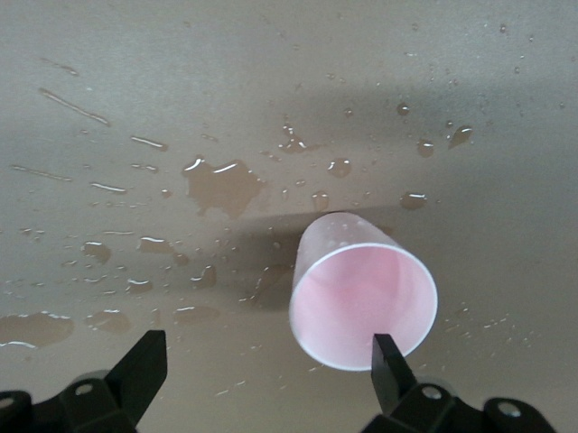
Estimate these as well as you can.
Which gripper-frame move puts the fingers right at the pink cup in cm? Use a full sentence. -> In gripper coordinates, the offset from the fingertips to the pink cup is 7.1 centimetres right, 0.6 centimetres up and 5.6 centimetres forward.
